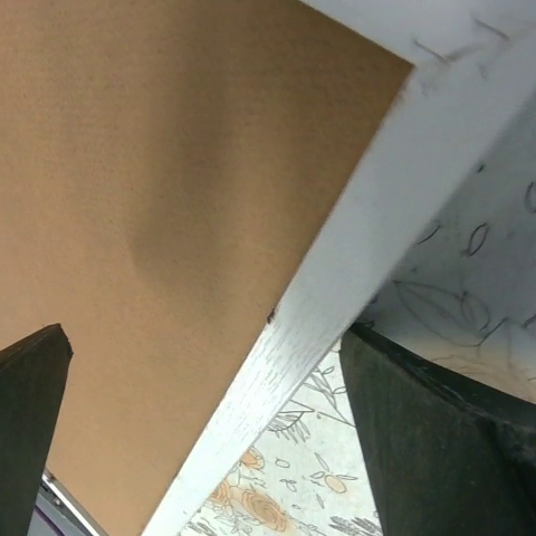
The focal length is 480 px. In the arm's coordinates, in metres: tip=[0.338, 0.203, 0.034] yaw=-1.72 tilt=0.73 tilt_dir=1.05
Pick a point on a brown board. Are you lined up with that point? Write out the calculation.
Brown board: pixel (111, 145)
Spot straight below the gripper: (240, 301)
Gap right in the picture ≈ -0.054 m
Gap up in the picture ≈ 0.042 m
Picture right, in the arm's axes = (cos(yaw), sin(yaw)) = (cos(-1.72), sin(-1.72)) = (-0.149, -0.989)
Picture up, in the arm's axes = (-sin(yaw), cos(yaw)) = (0.989, -0.149)
Move = gap right * picture right + gap up * picture up = -0.054 * (-0.149, -0.989) + 0.042 * (0.989, -0.149) = (0.050, 0.047) m
New position = tip + move = (0.338, 0.203) + (0.050, 0.047) = (0.388, 0.250) m
Length of the move = sqrt(0.050^2 + 0.047^2) = 0.069 m
Lined up (within 0.02 m)? 0.069 >= 0.02, so no
